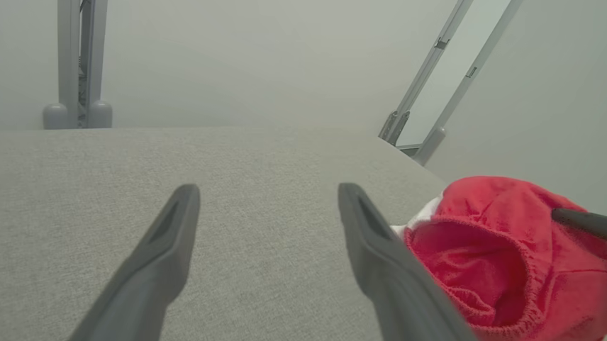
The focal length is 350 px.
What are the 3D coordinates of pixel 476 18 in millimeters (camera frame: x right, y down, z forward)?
(490, -433, 1000)

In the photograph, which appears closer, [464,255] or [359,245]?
[359,245]

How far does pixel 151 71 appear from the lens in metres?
0.62

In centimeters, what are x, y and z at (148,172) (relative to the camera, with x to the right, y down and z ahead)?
(-13.7, 0.2, 30.1)

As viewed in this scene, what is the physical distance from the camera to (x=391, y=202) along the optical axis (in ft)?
1.38

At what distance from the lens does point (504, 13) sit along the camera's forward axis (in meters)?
0.94

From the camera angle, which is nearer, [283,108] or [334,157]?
[334,157]

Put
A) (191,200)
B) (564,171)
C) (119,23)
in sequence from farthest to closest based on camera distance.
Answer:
1. (564,171)
2. (119,23)
3. (191,200)

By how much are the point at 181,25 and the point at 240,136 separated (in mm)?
312

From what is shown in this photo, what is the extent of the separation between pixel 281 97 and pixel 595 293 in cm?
71.1

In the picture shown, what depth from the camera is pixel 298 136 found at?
49.4 cm

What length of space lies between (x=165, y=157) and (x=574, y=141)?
0.92 meters

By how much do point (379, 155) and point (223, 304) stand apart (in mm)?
376

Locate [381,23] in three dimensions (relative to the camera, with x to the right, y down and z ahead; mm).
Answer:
(200, -379, 896)

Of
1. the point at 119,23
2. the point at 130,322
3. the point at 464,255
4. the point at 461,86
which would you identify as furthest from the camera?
the point at 461,86

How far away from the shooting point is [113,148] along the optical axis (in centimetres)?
31.7

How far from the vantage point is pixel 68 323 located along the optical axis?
6.99 inches

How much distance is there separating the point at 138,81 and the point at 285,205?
456mm

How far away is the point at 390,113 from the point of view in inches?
47.04

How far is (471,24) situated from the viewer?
1.01 metres

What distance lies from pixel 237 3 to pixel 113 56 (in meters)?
0.25

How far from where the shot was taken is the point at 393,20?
0.91 m

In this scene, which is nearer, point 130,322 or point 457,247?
point 130,322
